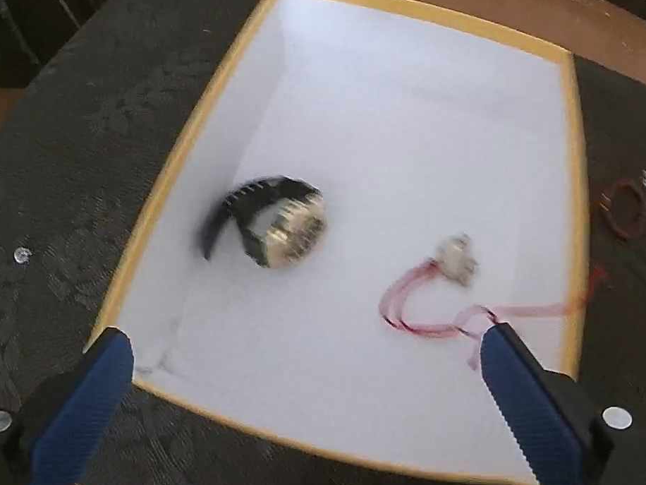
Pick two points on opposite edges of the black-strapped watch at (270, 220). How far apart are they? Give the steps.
Real size ~ 8.2 cm
Edges: (211, 212), (324, 229)
Apparent size = sqrt((324 - 211)**2 + (229 - 212)**2) = 114 px
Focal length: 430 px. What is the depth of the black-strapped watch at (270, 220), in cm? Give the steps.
Distance = focal length * real size / apparent size = 430 * 8.2 / 114 = 30.9 cm
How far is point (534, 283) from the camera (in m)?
0.266
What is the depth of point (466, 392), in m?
0.271
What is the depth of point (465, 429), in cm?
25.9
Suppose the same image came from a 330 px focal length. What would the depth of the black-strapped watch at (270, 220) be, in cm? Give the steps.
Distance = focal length * real size / apparent size = 330 * 8.2 / 114 = 23.7 cm
